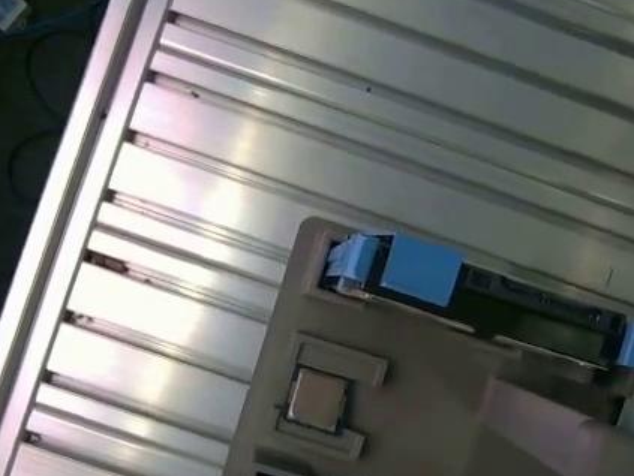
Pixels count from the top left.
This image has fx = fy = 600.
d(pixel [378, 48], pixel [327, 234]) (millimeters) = 133
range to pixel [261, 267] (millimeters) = 374
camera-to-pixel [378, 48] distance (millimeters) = 388
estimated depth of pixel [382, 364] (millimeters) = 356
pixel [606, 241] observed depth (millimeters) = 389
